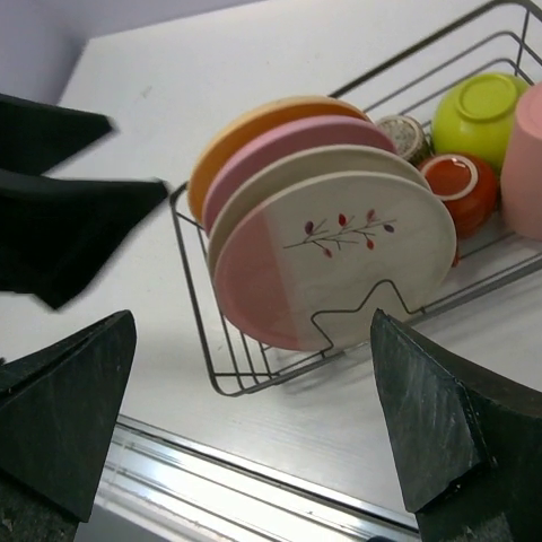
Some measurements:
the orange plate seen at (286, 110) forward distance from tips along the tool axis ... 9.8 inches
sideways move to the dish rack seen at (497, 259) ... 9.1 inches to the right
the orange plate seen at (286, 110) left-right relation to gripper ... right
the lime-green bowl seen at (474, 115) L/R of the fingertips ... right
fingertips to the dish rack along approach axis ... 8.1 inches
